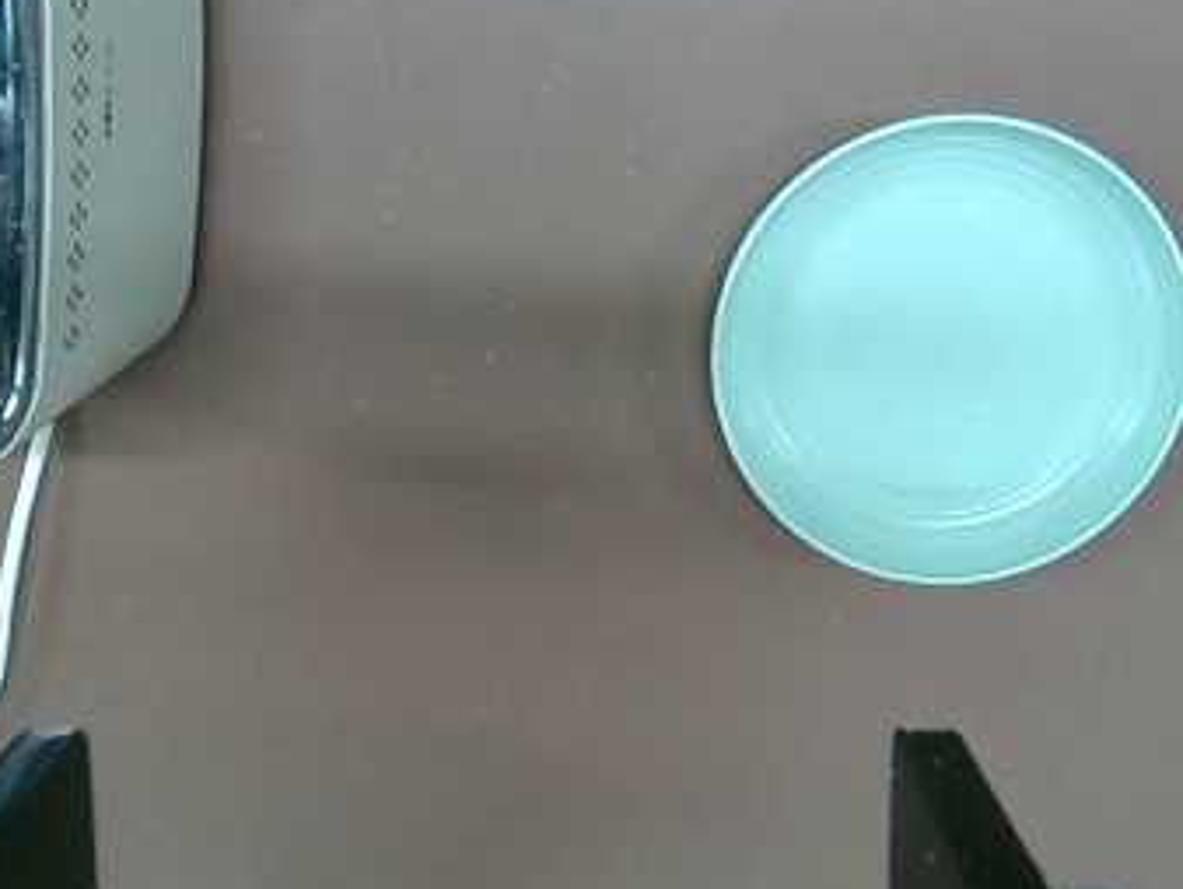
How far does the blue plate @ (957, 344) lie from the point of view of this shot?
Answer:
Approximately 57.2 centimetres
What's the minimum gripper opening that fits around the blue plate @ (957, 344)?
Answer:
Approximately 19.8 centimetres
